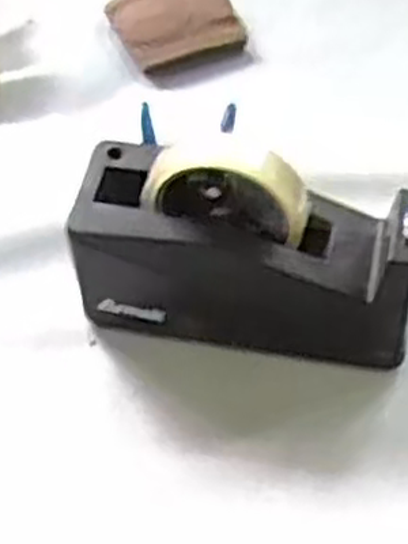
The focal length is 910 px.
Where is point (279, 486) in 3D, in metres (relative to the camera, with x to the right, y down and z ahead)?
(0.044, 0.123, 0.514)

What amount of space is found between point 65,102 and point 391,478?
1.300 feet

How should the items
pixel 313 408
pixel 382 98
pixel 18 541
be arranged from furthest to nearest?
pixel 382 98 → pixel 313 408 → pixel 18 541

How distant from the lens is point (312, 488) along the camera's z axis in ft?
1.69

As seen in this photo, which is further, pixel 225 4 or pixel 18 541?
pixel 225 4

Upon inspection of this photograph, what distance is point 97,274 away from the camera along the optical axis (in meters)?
0.55

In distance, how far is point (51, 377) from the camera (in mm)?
576

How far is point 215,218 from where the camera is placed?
1.741 ft

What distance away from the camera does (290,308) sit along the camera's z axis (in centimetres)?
54.1

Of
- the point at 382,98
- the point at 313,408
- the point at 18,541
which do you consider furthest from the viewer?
the point at 382,98

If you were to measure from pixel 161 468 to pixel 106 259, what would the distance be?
0.13 m

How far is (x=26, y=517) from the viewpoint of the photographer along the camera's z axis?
514mm

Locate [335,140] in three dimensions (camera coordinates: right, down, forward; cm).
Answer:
(9.5, -9.4, 69.1)

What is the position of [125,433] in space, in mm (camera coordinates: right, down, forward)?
(-48, 98, 547)

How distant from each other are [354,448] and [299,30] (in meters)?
0.39

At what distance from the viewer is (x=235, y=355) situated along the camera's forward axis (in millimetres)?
577

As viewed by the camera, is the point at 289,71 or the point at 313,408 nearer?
the point at 313,408

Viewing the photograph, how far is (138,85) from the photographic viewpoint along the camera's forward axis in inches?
29.42

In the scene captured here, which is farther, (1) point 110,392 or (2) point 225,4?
(2) point 225,4

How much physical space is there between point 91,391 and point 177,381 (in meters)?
0.05

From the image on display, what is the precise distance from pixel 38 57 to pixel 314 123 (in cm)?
22.8

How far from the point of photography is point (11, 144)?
71.5 cm

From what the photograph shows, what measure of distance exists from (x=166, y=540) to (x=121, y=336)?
144mm
